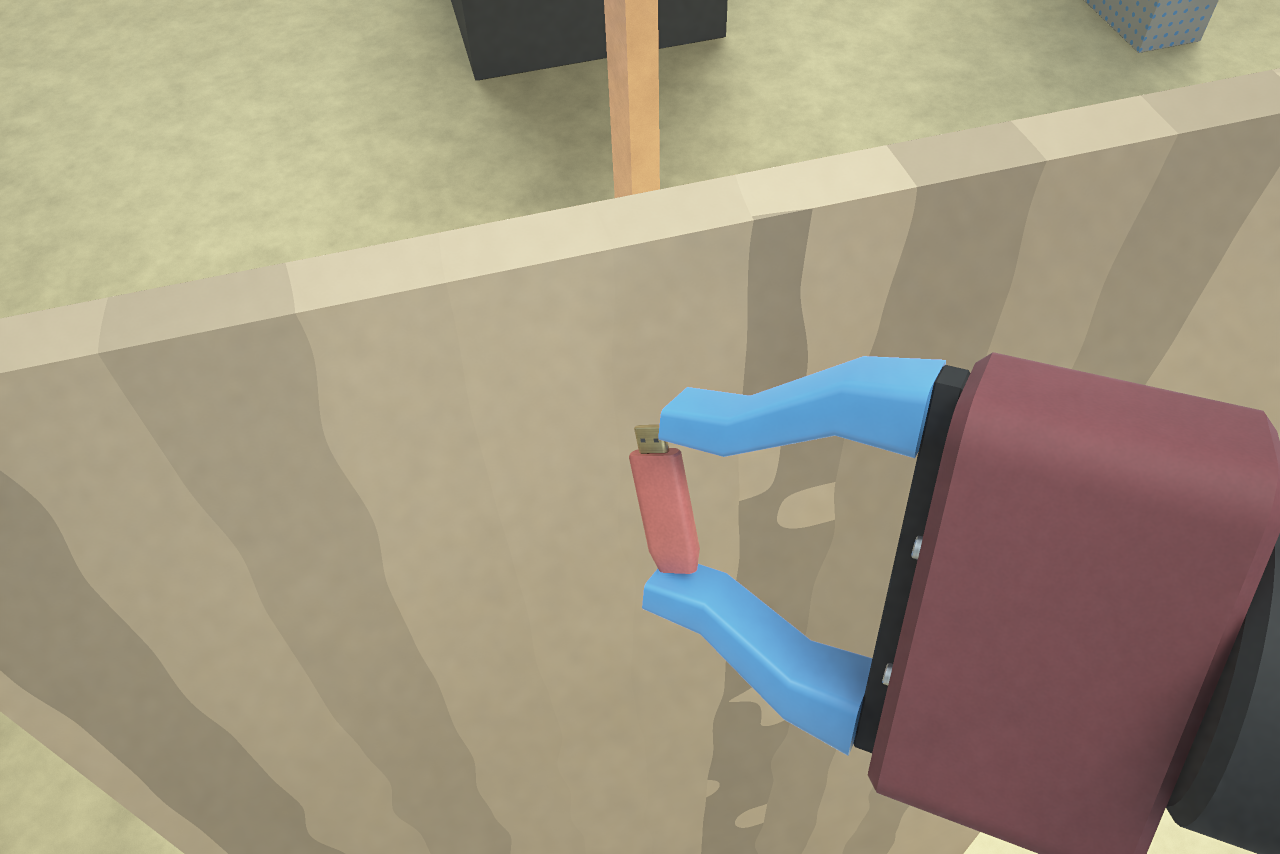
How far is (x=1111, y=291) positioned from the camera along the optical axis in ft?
1.138

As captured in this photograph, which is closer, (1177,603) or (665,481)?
(1177,603)

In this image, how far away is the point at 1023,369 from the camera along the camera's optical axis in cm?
21.6

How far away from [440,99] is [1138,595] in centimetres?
204.8

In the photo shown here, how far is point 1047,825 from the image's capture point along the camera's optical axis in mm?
222

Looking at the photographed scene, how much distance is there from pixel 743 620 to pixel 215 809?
0.330 meters

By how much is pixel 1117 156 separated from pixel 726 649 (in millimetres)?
183

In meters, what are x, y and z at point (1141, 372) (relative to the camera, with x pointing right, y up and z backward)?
(0.193, 0.021, -0.393)

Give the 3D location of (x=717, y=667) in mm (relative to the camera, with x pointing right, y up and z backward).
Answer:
(38, -117, -498)

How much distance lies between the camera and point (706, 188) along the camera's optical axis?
286 mm

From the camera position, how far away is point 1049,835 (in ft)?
0.730

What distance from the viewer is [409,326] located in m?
0.273

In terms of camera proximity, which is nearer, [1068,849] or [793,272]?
[1068,849]

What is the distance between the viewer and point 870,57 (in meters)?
2.113

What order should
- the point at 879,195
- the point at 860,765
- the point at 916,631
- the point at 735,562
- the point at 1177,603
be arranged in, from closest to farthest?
the point at 1177,603 < the point at 916,631 < the point at 879,195 < the point at 735,562 < the point at 860,765

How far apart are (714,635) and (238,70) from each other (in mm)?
2217

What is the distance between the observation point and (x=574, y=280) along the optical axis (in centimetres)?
27.6
